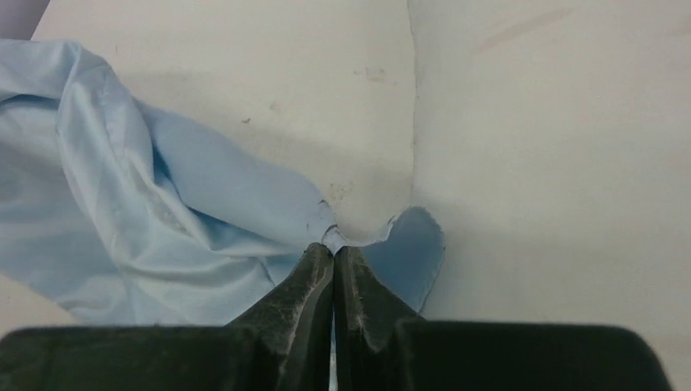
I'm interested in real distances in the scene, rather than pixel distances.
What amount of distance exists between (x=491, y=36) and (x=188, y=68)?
0.424 metres

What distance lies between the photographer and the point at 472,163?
0.828 feet

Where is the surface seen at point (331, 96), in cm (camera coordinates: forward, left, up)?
(48.2, 1.6, 11.2)

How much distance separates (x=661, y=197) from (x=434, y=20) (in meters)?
0.193

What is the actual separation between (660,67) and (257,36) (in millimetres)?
448

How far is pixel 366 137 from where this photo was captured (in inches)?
17.79

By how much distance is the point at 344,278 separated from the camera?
11.0 cm

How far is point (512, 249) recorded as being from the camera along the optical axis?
223 millimetres

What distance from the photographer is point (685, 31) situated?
22.4 cm

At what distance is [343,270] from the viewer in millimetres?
116

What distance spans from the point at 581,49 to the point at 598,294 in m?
0.135

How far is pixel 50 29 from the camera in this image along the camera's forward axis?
2.221 feet

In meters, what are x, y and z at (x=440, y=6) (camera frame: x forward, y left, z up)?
(0.310, -0.069, 0.137)

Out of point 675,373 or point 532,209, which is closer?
point 675,373

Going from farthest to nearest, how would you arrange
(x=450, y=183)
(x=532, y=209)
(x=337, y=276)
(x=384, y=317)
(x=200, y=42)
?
1. (x=200, y=42)
2. (x=450, y=183)
3. (x=532, y=209)
4. (x=337, y=276)
5. (x=384, y=317)

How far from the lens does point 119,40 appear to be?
61.9 centimetres

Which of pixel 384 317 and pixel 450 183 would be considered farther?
pixel 450 183

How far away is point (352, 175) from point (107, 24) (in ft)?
1.584

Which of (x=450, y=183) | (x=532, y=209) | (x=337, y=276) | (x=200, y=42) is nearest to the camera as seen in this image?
(x=337, y=276)

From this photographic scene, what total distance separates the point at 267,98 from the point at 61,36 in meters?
0.411

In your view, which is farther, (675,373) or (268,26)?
(268,26)

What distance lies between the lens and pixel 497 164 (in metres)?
0.239

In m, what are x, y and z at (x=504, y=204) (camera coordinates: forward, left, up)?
(0.231, -0.086, -0.005)
